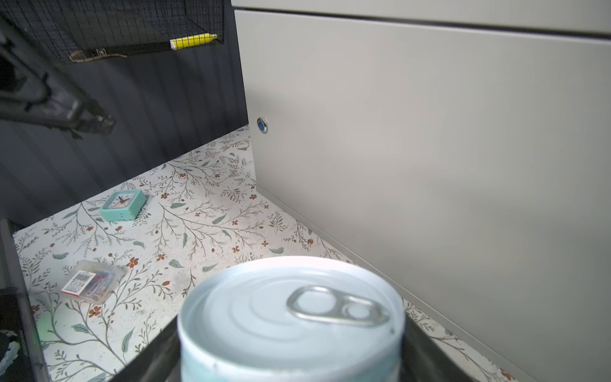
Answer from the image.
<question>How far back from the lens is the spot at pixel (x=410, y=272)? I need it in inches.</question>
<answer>12.2</answer>
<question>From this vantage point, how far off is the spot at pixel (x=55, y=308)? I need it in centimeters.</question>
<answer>32.3</answer>
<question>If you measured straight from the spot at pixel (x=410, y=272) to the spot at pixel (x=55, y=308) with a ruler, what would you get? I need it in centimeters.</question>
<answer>53.1</answer>
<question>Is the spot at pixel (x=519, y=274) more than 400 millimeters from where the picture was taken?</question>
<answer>No.</answer>
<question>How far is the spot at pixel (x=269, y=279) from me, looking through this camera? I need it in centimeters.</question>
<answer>9.6</answer>
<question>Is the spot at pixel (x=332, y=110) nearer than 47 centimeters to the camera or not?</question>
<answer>Yes.</answer>
